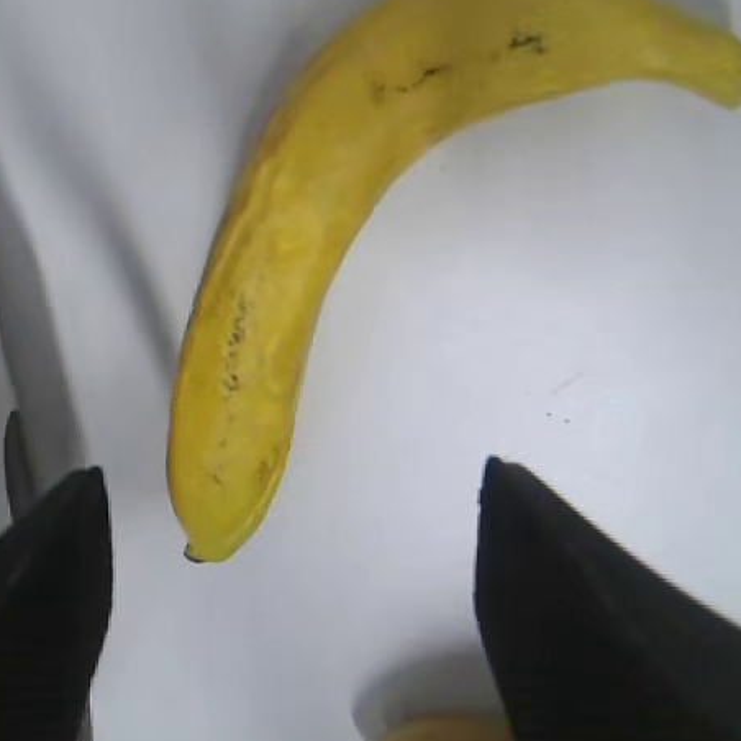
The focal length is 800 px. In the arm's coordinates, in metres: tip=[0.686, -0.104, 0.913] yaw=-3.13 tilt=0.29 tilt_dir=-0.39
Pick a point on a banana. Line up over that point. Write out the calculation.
Banana: at (431, 64)
Where the gripper would land: (389, 324)
Gap right in the image ≈ 0.010 m
Gap up in the image ≈ 0.068 m
Image right, in the arm's axes = (cos(yaw), sin(yaw)) = (cos(-3.13), sin(-3.13)) = (-1.000, -0.012)
Image up, in the arm's axes = (-sin(yaw), cos(yaw)) = (0.012, -1.000)
Move = gap right * image right + gap up * image up = 0.010 * (-1.000, -0.012) + 0.068 * (0.012, -1.000) = (-0.009, -0.068) m
New position = tip + move = (0.686, -0.104) + (-0.009, -0.068) = (0.677, -0.172) m
Distance to move = sqrt((-0.009)^2 + (-0.068)^2) = 0.069 m
Lined up to begin with (within 0.02 m)? 0.069 >= 0.02, so no
